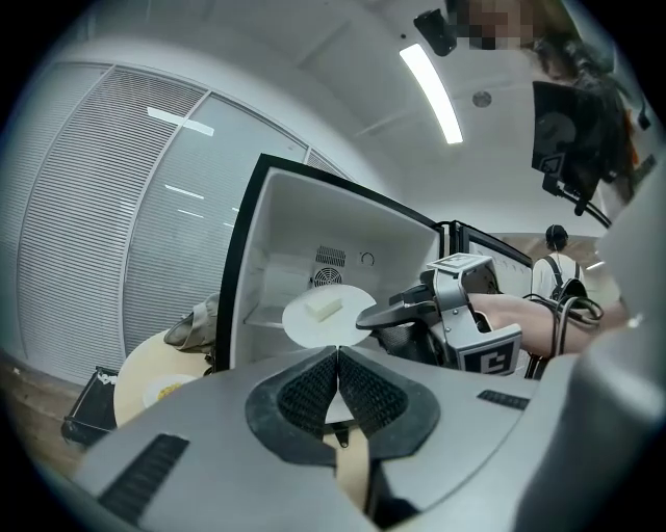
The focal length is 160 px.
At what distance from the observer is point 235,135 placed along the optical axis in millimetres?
961

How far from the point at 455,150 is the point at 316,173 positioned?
135.72 inches

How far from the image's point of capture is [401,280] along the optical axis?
1.347ft

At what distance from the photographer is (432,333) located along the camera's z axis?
13.2 cm

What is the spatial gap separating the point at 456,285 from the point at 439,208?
3139 mm

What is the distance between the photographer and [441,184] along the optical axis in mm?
2443

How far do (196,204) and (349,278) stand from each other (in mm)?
1196

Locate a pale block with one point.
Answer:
(325, 309)

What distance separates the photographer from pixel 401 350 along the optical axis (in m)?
0.165

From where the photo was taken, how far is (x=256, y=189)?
19.9cm

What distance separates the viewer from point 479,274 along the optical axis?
5.89 inches

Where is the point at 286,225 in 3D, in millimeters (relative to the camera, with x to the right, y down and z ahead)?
(-126, -108, 396)

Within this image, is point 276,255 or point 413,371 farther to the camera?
point 276,255

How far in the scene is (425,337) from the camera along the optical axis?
0.154 metres

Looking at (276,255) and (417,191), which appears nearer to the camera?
(276,255)

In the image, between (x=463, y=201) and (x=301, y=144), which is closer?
(x=301, y=144)

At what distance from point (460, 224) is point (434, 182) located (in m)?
3.200

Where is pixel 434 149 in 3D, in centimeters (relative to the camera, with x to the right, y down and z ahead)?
(180.7, -214.4, 216.9)
